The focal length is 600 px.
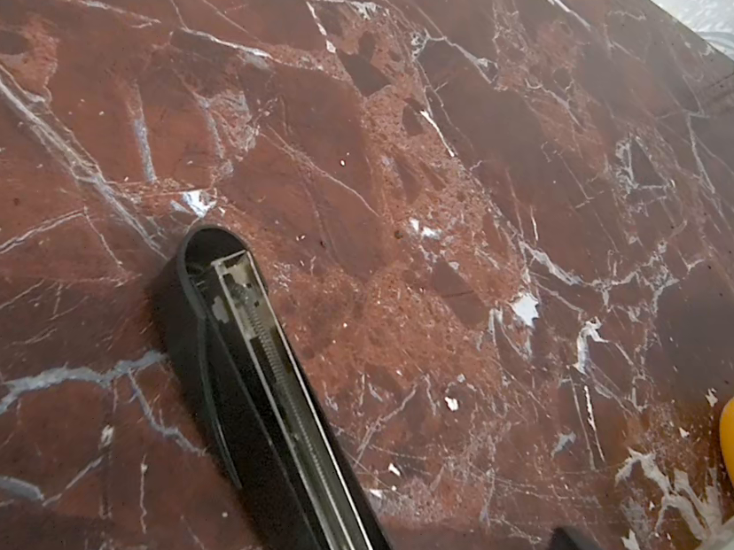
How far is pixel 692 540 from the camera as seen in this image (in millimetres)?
326

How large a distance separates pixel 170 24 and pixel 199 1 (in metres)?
0.022

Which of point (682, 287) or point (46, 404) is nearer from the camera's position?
point (46, 404)

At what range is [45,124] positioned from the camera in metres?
0.171

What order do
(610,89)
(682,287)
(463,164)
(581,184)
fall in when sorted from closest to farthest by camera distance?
1. (463,164)
2. (581,184)
3. (682,287)
4. (610,89)

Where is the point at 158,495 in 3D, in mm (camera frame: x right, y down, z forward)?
(-57, 56, 159)

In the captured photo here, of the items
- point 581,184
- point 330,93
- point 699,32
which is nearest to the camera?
point 330,93

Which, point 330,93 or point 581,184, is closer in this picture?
point 330,93

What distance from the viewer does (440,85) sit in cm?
33.4

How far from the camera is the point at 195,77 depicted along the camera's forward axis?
0.219 meters

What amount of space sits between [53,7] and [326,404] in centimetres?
16.0

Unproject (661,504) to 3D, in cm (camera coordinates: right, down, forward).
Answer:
(13.2, 9.8, 32.0)

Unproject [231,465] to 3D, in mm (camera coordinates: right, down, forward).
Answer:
(-39, 50, 170)

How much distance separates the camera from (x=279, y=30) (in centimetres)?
26.2

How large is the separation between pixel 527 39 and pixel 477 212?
17.9cm

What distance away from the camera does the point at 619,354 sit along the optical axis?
13.65 inches

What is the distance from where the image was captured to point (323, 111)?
0.262 metres

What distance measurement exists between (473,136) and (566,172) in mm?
82

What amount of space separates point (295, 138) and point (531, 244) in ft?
0.486

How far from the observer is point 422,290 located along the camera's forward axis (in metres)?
0.263

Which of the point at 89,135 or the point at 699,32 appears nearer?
the point at 89,135

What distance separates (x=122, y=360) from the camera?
0.164m

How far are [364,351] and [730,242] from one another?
1.319 ft
